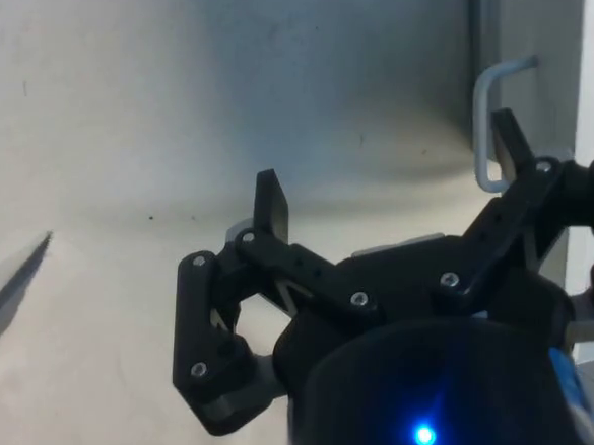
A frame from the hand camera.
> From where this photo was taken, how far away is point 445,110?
570 millimetres.
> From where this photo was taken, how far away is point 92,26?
395 millimetres.
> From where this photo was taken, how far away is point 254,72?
462 millimetres.
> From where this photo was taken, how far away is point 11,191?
411 millimetres.
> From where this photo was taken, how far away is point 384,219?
591 millimetres.
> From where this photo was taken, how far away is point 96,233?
453 millimetres.
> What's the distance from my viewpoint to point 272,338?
583 millimetres.
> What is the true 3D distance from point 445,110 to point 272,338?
265 millimetres.
